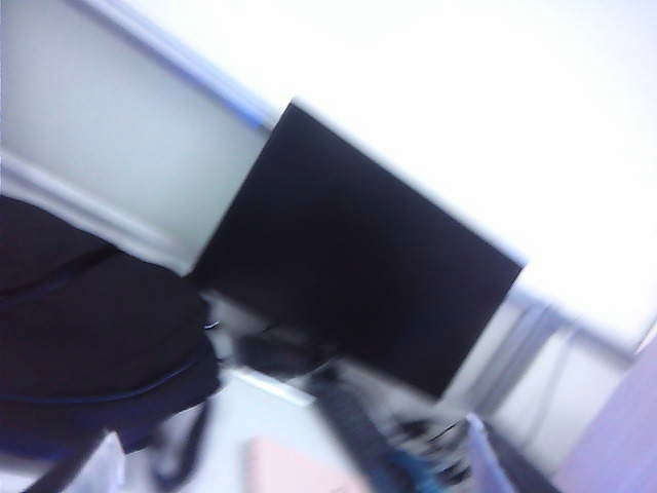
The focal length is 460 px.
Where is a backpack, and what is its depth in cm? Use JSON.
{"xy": [92, 349], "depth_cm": 41.9}
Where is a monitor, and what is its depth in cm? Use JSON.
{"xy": [348, 257], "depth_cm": 77.4}
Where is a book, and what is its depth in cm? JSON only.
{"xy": [293, 468], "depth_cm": 53.1}
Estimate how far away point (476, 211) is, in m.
0.918
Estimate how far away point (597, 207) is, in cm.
99.6
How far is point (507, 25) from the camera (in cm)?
84.4
